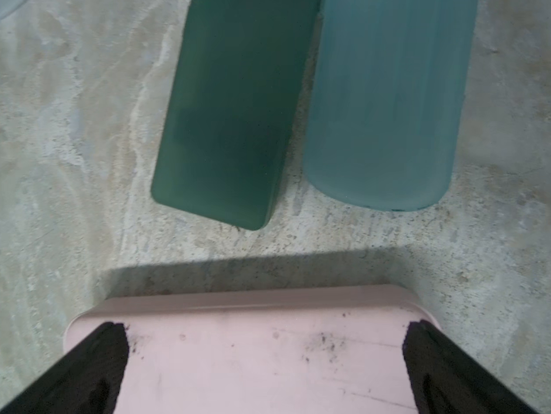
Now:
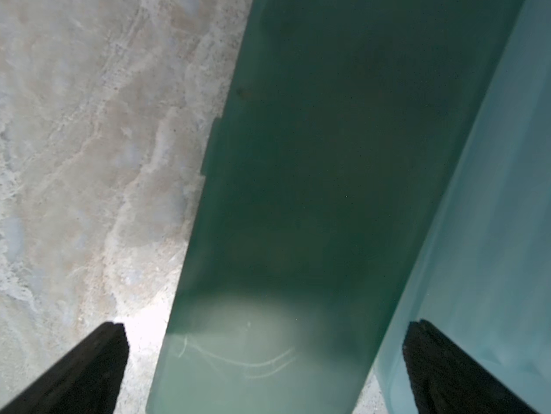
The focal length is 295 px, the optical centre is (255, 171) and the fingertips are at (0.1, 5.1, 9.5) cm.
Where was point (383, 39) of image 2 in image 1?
out of view
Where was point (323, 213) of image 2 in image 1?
[250, 48]
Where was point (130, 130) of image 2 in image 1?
[147, 43]
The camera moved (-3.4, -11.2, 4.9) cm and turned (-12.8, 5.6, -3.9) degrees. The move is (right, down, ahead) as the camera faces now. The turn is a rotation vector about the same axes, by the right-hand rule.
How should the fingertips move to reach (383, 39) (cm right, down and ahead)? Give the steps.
Same point in image 1: out of view, so can't triangulate
Estimated depth ≈ 8.7 cm
Right of the camera ≈ 3.8 cm
Down from the camera ≈ -3.6 cm
Offset = (right, down, depth) - fingertips = (3.8, -3.6, 8.7) - (0.1, 5.1, 9.5) = (3.7, -8.7, -0.8) cm
Between the fingers? no
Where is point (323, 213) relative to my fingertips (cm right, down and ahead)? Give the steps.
Same point in image 1: (250, 48)
Lens distortion: small
Without the rotation = (250, 48) rotated by (12.8, -5.6, 3.9) degrees = (230, -41)
Parallax in y = -41 - 213 = -254 px
Pixels from centre = -41 - 171 = -212 px
Depth = (focal length × move down - pixels from centre × move ahead) / parallax = (295 × (-11.2) - (-212) × 4.9) / (-254) = (-3304 - (-1038.8)) / (-254) = -2265.2 / (-254) = 8.9 cm
Right of the camera = (x - centre x) × depth / focal length = (323 - 255) × 8.9 / 295 = 2.1 cm
Down from the camera = (y - centre y) × depth / focal length = (213 - 171) × 8.9 / 295 = 1.3 cm
Offset = (right, down, depth) - fingertips = (2.1, 1.3, 8.9) - (0.1, 5.1, 9.5) = (2.0, -3.8, -0.6) cm
Between the fingers? no
